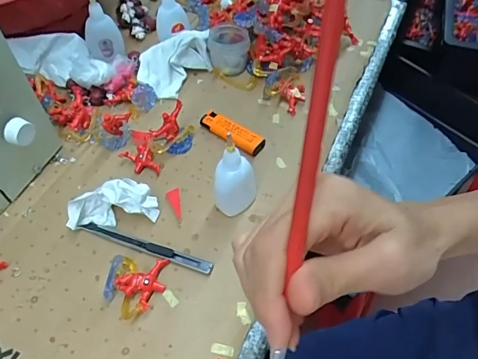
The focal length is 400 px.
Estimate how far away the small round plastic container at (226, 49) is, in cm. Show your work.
Opposite edges: (227, 23), (227, 75)
Physical span ≈ 6.9 cm
Span in the image = 75 - 23 = 52 px
Depth = focal length · physical span / span in the image = 400 · 6.9 / 52 = 53.1 cm
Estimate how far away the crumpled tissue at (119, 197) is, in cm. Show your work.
Opposite edges: (67, 210), (157, 199)
Physical span ≈ 9.0 cm
Span in the image = √((157 - 67)² + (210 - 199)²) = 91 px
Depth = focal length · physical span / span in the image = 400 · 9.0 / 91 = 39.6 cm
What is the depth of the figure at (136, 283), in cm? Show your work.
Opposite edges: (103, 288), (165, 288)
Physical span ≈ 5.5 cm
Span in the image = 165 - 103 = 62 px
Depth = focal length · physical span / span in the image = 400 · 5.5 / 62 = 35.5 cm
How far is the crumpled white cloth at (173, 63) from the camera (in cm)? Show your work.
Opposite edges: (137, 80), (206, 45)
Physical span ≈ 10.0 cm
Span in the image = √((206 - 137)² + (80 - 45)²) = 77 px
Depth = focal length · physical span / span in the image = 400 · 10.0 / 77 = 51.9 cm
